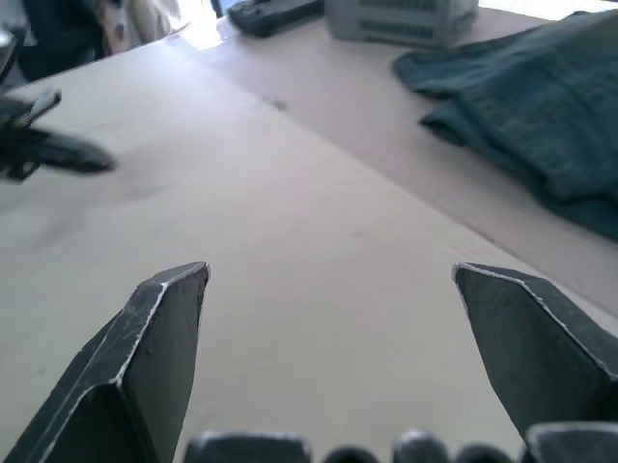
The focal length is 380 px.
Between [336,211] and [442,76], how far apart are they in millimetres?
252

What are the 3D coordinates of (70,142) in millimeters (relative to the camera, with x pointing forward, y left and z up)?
(335, 215, 78)

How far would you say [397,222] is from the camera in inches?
11.15

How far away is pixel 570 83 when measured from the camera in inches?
12.69

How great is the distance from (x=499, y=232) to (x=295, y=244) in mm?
146

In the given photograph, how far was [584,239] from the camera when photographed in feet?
0.840

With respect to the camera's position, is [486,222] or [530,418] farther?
[486,222]

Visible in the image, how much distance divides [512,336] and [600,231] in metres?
0.239

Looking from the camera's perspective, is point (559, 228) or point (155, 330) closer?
point (155, 330)

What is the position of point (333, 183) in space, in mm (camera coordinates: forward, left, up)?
(326, -21, 39)

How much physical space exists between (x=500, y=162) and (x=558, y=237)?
80mm

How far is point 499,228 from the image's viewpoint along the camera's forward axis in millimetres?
270

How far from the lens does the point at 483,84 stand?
0.343 metres

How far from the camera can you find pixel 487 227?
0.892 feet

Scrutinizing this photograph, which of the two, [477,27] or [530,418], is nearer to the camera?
[530,418]

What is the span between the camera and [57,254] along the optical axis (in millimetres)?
297

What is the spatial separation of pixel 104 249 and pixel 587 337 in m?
0.311

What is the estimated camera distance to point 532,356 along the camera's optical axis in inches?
2.80

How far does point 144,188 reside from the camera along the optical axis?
349 millimetres

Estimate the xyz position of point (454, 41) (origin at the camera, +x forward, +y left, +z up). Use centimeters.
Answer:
(49.2, -19.1, 24.7)

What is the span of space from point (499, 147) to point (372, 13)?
0.309m

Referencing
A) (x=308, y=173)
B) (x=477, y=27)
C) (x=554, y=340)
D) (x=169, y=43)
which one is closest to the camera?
(x=554, y=340)

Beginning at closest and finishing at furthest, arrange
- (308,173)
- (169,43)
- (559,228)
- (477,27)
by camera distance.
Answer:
(559,228)
(308,173)
(477,27)
(169,43)
